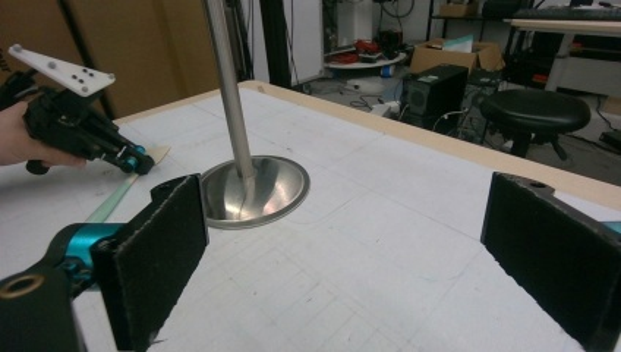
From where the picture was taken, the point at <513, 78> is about 2.32 meters away.
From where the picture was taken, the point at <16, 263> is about 0.30 meters away.
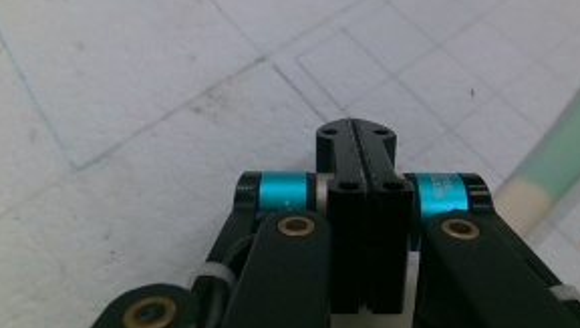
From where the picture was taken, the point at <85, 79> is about 0.14 meters away.
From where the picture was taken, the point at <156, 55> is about 0.14 meters away.
